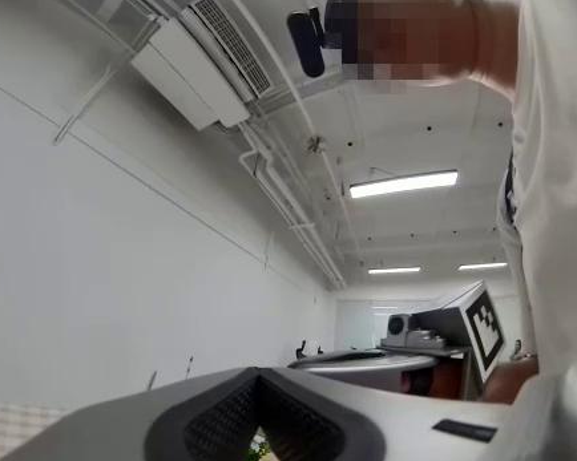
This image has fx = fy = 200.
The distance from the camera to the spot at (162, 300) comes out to 1.26 m.
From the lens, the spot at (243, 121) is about 1.72 m away.
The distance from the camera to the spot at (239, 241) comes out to 2.27 m.
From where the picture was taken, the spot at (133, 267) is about 1.12 m away.
